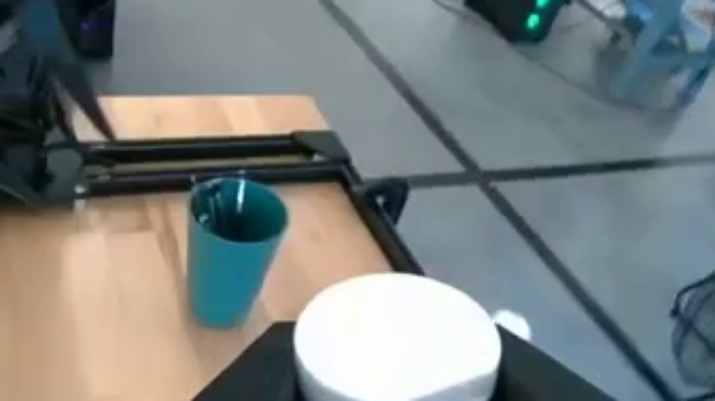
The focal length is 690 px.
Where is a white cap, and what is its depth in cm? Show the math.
Position in the image: (395, 336)
Edge pixels: (295, 354), (499, 354)
Size in pixels = 499 − 295 = 204 px
Physical size ≈ 2.7 cm
Distance = focal length × physical size ÷ size in pixels = 690 × 2.7 ÷ 204 = 9.1 cm
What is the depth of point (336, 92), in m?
2.764
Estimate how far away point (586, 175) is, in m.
2.746
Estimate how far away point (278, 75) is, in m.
2.761
